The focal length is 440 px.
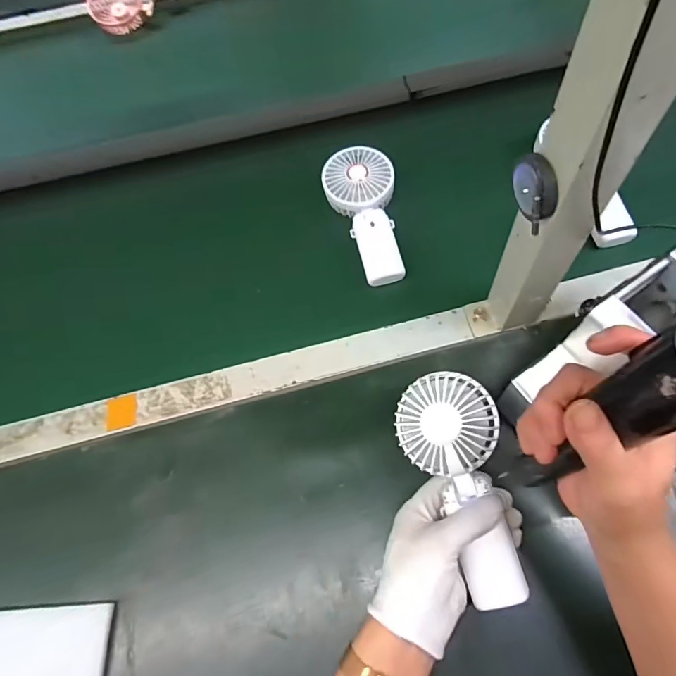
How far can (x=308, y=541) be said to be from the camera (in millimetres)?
408

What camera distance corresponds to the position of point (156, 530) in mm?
433

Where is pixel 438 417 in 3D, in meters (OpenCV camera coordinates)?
(0.085, 0.065, 0.359)

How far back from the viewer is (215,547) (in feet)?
1.363

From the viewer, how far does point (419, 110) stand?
1.946ft

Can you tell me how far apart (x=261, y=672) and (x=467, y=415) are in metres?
0.261

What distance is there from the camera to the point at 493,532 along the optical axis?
0.333 meters

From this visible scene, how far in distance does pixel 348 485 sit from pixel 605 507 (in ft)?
0.800

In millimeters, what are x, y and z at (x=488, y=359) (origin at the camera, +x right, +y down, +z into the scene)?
(161, 22, 450)

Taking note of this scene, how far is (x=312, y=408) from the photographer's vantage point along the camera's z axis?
45.1 cm

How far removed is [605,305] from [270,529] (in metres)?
0.343

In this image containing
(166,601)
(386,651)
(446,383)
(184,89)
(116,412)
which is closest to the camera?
(386,651)

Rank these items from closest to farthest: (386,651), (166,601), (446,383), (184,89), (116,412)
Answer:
(386,651) → (446,383) → (166,601) → (116,412) → (184,89)

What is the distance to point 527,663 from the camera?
14.45 inches

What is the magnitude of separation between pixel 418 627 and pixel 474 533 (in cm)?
7.3

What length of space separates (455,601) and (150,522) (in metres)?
0.285

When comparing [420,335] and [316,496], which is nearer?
[316,496]

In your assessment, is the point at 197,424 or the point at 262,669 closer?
the point at 262,669

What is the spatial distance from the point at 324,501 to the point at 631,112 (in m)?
0.380

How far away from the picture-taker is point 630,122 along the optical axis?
21.1 cm

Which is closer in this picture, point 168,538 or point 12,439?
point 168,538

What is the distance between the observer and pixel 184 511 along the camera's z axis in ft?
1.419

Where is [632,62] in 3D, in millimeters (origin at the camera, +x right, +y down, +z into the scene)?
(133, -124, 178)
